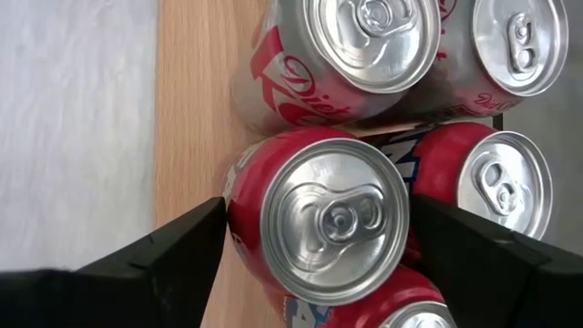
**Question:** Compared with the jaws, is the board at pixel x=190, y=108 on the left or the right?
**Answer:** left

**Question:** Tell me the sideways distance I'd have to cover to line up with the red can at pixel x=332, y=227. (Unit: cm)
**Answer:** 0.2 to the right

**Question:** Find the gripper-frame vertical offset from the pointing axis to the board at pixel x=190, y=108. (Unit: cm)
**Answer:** 2.0 up

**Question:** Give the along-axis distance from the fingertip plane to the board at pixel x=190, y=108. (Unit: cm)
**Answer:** 10.8

